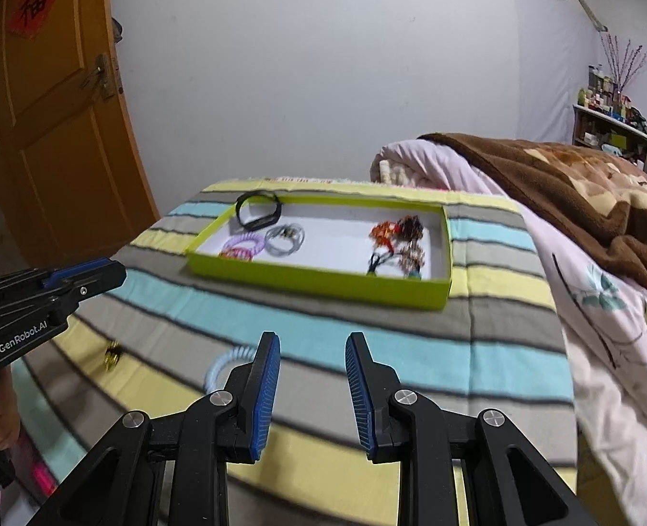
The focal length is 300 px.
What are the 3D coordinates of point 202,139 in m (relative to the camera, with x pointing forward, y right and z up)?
(1.207, -0.558, 0.580)

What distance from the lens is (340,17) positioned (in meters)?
0.980

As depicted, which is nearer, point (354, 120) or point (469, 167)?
point (469, 167)

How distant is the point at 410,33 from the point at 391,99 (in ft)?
1.233

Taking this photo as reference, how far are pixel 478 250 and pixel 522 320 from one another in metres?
0.109

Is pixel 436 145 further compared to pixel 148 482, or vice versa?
pixel 436 145

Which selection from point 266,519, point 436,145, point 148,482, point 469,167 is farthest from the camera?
point 436,145

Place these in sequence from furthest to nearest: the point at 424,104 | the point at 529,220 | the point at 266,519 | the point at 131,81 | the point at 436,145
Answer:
the point at 424,104
the point at 131,81
the point at 436,145
the point at 529,220
the point at 266,519

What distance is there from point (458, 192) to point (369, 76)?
3.472 feet

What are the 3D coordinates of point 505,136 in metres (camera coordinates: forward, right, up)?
(1.436, 1.126, 0.776)

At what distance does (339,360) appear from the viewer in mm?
218

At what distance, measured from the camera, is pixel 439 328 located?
0.758 feet

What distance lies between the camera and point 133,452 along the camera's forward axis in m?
0.050

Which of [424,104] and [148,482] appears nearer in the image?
[148,482]

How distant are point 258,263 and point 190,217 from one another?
0.839ft

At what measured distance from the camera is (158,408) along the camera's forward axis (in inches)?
7.30

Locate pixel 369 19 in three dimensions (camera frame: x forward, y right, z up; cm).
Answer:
(99.9, 22.7, 111.7)

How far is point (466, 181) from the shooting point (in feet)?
1.752

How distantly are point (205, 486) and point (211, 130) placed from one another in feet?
4.632

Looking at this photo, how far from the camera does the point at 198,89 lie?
3.504ft

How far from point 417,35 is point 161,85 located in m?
1.228

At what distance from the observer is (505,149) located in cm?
60.1

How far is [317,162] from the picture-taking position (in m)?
1.379
